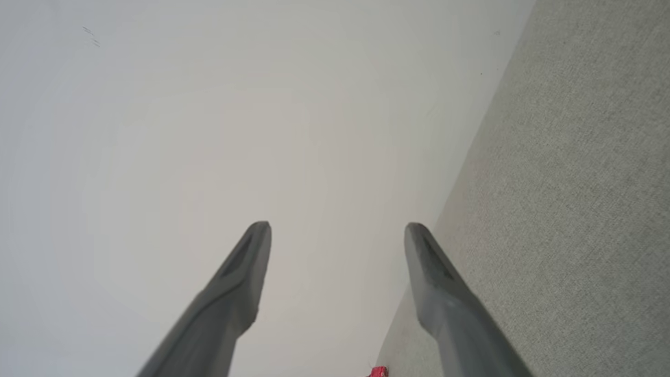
- Out of the spot at (x=112, y=328) and the spot at (x=3, y=12), which one is the farther away?
- The spot at (x=112, y=328)
- Find the depth of the spot at (x=534, y=358).
- 8.7 in
- Is the spot at (x=156, y=184) or is the spot at (x=172, y=367) the farther one from the camera?
- The spot at (x=156, y=184)
- What distance separates the spot at (x=120, y=43) from the camera?
- 22.9 in
- Please report the distance between the lens and the spot at (x=280, y=10).
- 21.0 in
